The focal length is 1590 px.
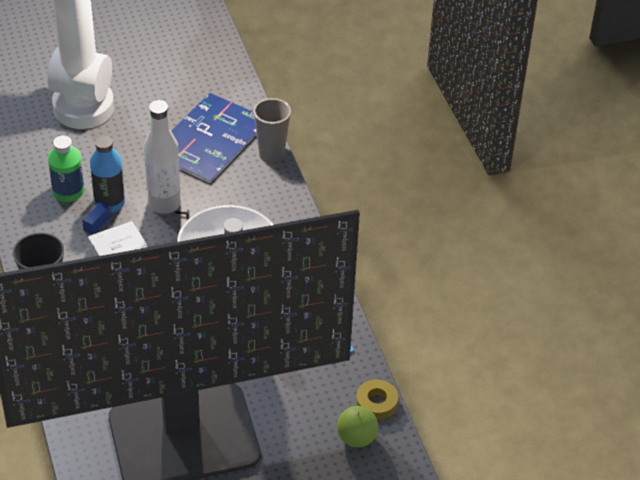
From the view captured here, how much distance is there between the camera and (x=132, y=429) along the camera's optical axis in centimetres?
251.8

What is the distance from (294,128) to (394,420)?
6.210ft

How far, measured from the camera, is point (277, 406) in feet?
8.433

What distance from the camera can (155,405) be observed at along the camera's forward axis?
255.2cm

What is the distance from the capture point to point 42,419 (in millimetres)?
2389

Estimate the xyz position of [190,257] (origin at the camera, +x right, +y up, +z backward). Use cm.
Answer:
(-18.1, -2.4, -222.0)

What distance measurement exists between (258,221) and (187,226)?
0.126 m

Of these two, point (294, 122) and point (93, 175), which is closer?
point (93, 175)

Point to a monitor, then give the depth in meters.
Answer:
(178, 338), 2.339 meters

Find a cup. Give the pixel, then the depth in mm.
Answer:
(271,128), 2882 mm

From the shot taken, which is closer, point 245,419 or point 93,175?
point 245,419

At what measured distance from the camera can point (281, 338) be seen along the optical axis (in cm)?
240.4

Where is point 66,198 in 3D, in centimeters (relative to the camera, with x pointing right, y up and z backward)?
(-45.7, 7.5, -286.7)

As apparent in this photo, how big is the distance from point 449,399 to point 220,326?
4.814ft

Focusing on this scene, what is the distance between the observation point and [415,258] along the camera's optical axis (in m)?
4.025

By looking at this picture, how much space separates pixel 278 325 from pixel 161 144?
0.517m

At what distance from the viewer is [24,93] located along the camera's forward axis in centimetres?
307.1

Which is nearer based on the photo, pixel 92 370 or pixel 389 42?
pixel 92 370

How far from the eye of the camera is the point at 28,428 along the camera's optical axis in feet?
11.902
